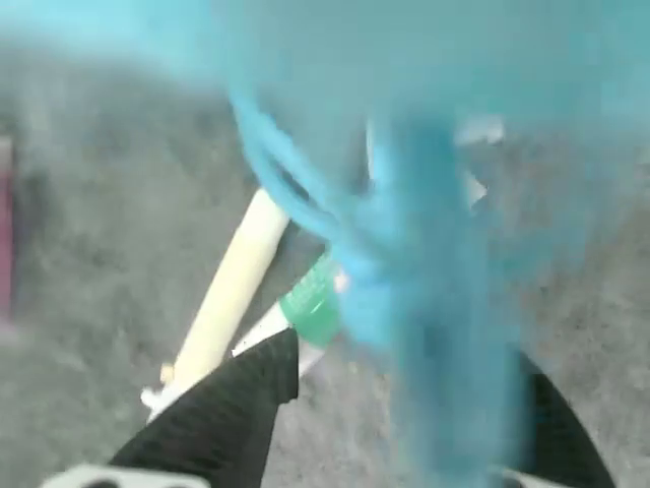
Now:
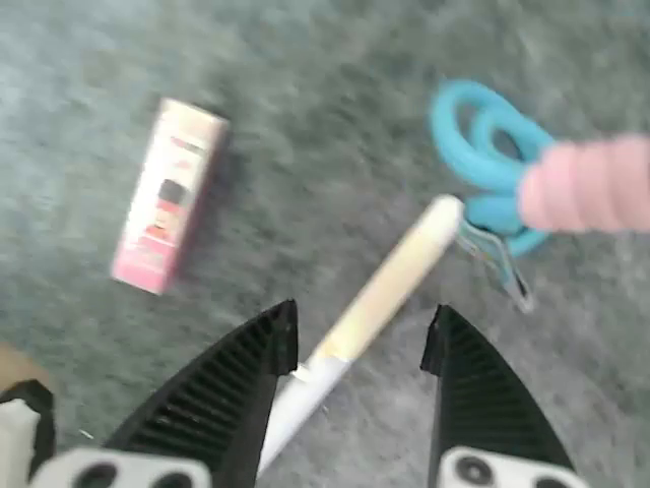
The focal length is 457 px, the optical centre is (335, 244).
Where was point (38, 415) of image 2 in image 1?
out of view
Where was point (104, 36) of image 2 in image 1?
out of view
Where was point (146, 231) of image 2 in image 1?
out of view
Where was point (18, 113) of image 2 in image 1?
out of view
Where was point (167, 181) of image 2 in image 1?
out of view
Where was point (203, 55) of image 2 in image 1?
out of view
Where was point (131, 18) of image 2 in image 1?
out of view
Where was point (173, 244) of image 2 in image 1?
out of view
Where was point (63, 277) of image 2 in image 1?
out of view
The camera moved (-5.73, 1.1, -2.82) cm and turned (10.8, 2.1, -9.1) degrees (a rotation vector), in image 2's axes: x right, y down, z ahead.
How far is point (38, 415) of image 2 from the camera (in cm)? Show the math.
Same point in image 1: out of view, so can't triangulate
Depth ≈ 16.6 cm
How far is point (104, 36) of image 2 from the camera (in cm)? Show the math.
Same point in image 1: out of view, so can't triangulate
Depth ≈ 14.3 cm
